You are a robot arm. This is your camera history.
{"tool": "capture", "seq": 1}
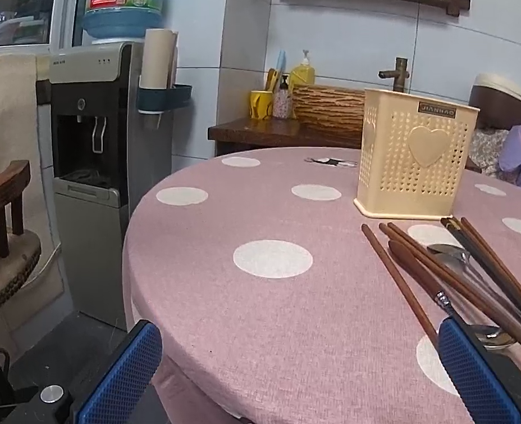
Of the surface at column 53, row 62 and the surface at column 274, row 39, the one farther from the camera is the surface at column 274, row 39.
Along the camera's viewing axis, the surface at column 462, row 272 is 0.282 metres out.
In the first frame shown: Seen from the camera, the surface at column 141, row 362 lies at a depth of 0.093 metres.
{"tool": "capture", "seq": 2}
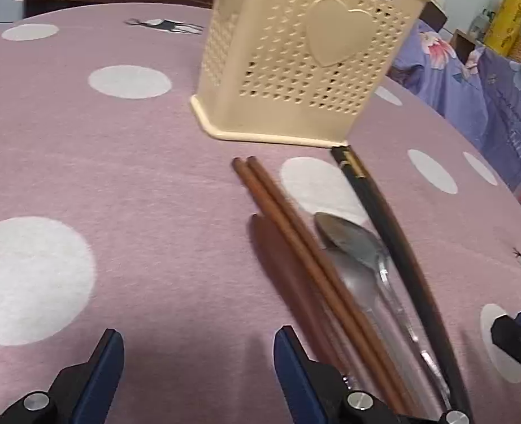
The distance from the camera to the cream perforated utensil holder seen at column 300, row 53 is 0.211 metres.
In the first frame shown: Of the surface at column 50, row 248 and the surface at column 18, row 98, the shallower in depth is the surface at column 18, row 98.
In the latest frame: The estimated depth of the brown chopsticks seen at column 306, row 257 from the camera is 0.172 metres.
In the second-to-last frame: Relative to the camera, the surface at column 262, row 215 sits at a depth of 0.396 metres.
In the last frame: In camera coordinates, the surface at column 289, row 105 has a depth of 0.243 metres.
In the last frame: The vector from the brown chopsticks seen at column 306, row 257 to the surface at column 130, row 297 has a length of 0.087 metres.
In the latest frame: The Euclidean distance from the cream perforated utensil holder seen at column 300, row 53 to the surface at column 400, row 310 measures 0.169 metres.
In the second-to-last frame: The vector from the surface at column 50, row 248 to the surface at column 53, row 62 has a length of 0.614 metres.
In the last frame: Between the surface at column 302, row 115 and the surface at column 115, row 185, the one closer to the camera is the surface at column 115, row 185.
